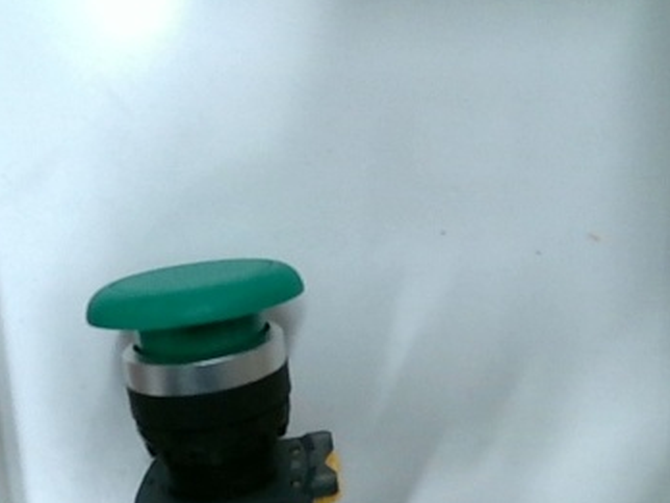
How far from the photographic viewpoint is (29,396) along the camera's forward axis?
20.4cm

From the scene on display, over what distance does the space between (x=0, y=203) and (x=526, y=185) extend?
0.459ft

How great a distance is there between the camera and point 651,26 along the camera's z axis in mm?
199

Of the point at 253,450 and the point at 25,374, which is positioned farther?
the point at 25,374

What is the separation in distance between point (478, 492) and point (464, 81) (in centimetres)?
11.5

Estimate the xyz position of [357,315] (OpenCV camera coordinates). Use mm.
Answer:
(6, 17, 204)

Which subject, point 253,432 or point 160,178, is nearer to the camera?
point 253,432

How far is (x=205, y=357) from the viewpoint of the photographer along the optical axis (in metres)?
0.13

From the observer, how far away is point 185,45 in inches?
7.55

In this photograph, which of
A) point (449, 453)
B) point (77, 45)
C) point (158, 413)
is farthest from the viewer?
point (449, 453)

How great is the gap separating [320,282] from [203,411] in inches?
3.09

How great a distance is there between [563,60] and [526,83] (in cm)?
1.1

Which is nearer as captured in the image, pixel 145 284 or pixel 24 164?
pixel 145 284

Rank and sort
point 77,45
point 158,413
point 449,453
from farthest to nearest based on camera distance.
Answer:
point 449,453
point 77,45
point 158,413

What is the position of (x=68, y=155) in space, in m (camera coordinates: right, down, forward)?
(-0.070, -0.025, 0.194)

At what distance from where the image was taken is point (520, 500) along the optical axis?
216 millimetres

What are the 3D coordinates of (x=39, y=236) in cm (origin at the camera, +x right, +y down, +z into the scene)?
(-8.0, -0.4, 19.6)

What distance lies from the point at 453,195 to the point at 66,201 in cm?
10.3

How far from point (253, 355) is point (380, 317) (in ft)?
0.25

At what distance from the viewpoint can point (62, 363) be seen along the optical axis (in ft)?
0.67

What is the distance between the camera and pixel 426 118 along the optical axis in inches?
7.78

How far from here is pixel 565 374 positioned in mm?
211

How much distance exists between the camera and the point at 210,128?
0.20m
